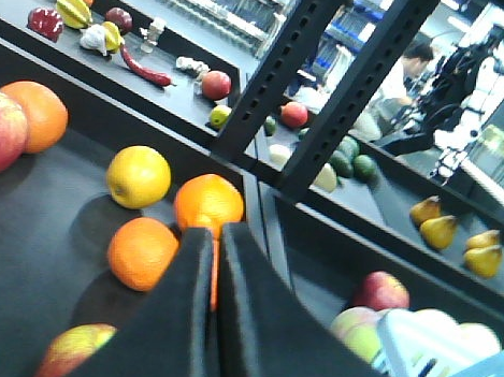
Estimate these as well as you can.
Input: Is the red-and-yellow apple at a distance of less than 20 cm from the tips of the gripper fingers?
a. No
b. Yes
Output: a. No
